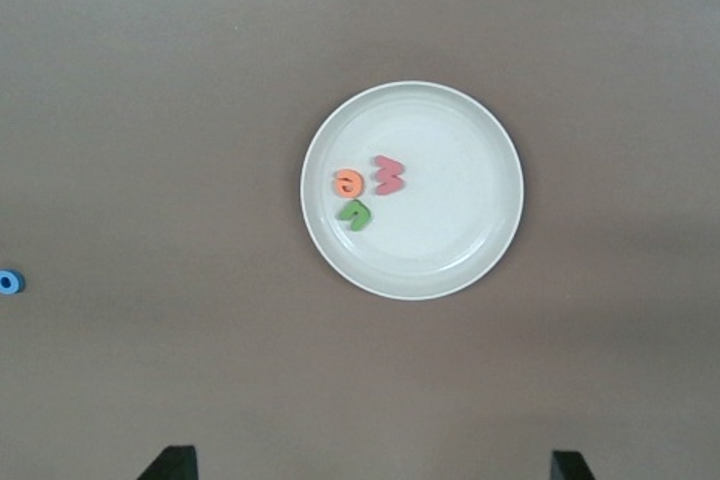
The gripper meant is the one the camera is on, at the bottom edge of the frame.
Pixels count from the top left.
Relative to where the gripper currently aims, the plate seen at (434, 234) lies 29 mm right and 23 mm up.
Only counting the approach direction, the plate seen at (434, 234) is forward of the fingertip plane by 408 mm.
